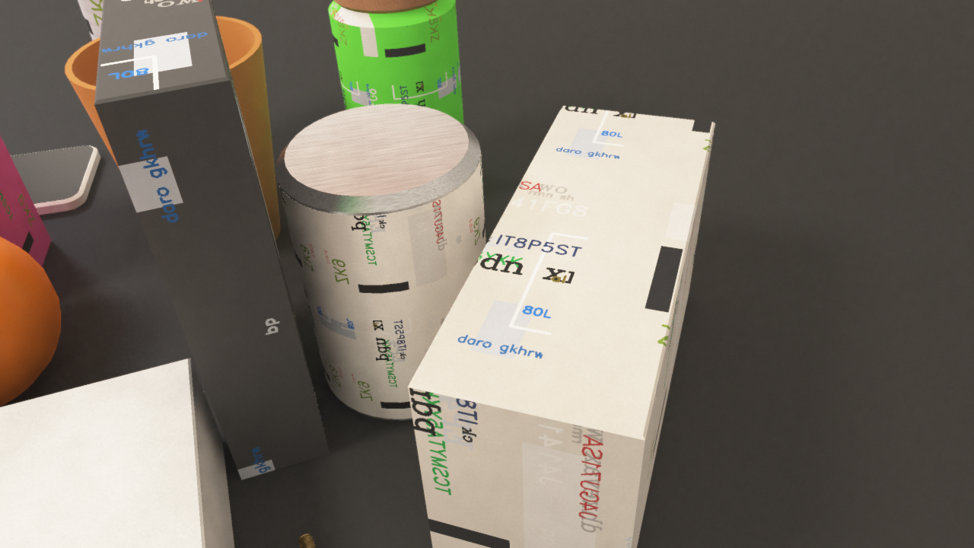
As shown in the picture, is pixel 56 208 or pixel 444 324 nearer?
pixel 444 324

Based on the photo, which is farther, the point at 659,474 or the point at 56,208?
the point at 56,208

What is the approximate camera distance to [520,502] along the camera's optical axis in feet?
0.745

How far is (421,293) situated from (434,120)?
6.6 cm

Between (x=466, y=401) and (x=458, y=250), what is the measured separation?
0.273 feet

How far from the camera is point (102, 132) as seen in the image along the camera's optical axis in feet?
1.169

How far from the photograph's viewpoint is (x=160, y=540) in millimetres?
228

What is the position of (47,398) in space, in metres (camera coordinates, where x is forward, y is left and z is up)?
(0.274, 0.155, -0.044)

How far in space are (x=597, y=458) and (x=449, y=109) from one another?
24.4 cm

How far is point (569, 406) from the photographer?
0.202m

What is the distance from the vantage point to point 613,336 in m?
0.222

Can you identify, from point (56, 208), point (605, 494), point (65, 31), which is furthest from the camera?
point (65, 31)

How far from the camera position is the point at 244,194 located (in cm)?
23.1

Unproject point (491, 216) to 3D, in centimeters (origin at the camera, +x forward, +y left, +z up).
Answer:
(43.5, -0.2, 3.2)

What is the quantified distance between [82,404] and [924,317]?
353 mm

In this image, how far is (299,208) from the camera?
26.2cm

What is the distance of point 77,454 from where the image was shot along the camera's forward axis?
254mm
